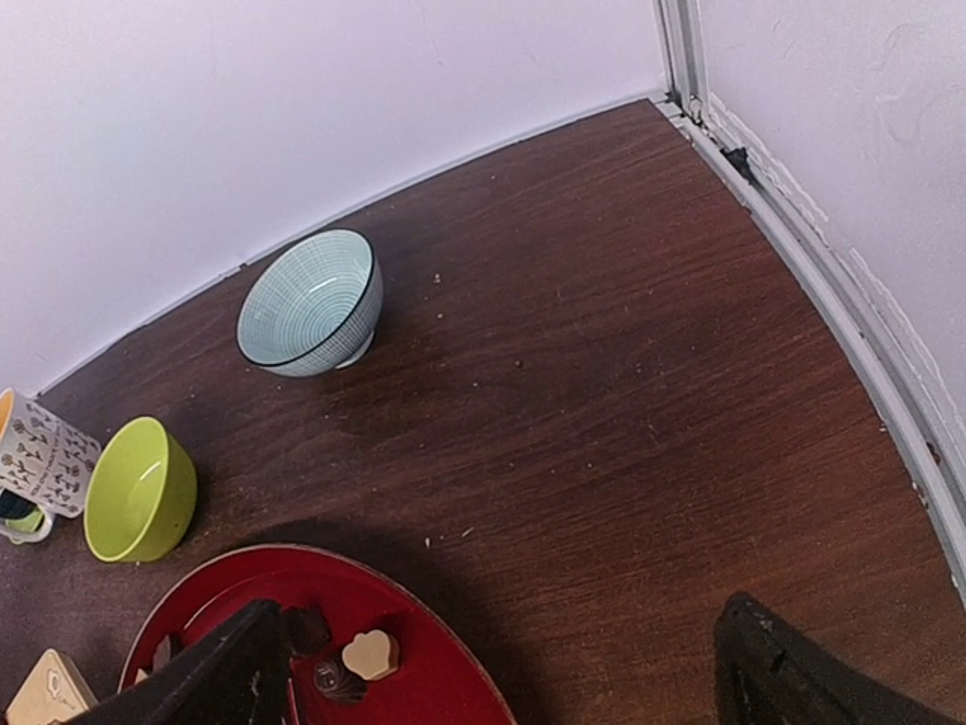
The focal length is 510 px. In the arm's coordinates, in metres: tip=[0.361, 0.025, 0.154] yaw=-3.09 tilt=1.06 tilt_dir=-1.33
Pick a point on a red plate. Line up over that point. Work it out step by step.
Red plate: at (441, 686)
Where the gripper would land: (603, 651)
Gap right in the picture ≈ -0.077 m
Gap up in the picture ≈ -0.014 m
Picture right, in the arm's axes = (cos(yaw), sin(yaw)) = (cos(-3.09), sin(-3.09)) = (-0.999, -0.052)
Picture up, in the arm's axes = (-sin(yaw), cos(yaw)) = (0.052, -0.999)
Move = gap right × picture right + gap up × picture up = -0.077 × (-0.999, -0.052) + (-0.014) × (0.052, -0.999) = (0.076, 0.018) m
Target = tip + move = (0.361, 0.025) + (0.076, 0.018) = (0.437, 0.043) m
Length of the move = √(0.076² + 0.018²) = 0.078 m
Lined up before the move (within 0.02 m)? 0.078 ≥ 0.02, so no
